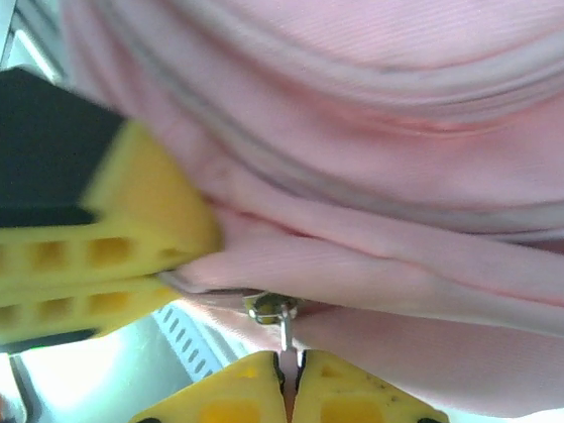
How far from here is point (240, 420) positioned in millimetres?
70

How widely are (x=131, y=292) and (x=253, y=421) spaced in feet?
0.173

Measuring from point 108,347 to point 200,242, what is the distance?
383 mm

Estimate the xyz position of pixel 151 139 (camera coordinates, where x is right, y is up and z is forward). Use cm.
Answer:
(-3.3, 1.8, 10.2)

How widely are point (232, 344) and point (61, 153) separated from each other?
255 mm

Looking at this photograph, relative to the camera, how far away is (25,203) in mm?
73

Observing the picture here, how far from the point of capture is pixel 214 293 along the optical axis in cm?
9.9

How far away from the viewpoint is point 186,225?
3.90 inches

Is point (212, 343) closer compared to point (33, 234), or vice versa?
point (33, 234)

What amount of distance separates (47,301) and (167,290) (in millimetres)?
29

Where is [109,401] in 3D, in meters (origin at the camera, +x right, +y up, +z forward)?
(-0.185, -0.203, 0.419)

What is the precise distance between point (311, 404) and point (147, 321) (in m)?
0.346

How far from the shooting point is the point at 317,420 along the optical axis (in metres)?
0.063

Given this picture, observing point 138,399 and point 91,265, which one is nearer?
point 91,265

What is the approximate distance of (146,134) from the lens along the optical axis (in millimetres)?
102

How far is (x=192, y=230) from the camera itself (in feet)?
0.329

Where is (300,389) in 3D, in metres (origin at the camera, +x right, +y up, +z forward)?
(0.003, -0.033, 0.071)

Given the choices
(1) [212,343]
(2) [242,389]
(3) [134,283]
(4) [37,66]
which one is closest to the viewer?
(2) [242,389]

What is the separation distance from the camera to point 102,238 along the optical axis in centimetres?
9.3

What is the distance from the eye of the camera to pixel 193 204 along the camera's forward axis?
0.348 feet

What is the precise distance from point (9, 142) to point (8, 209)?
18 mm

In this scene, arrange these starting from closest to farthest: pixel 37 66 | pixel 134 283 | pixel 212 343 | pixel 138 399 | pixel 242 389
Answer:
pixel 242 389, pixel 134 283, pixel 212 343, pixel 138 399, pixel 37 66

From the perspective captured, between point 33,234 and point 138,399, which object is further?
point 138,399
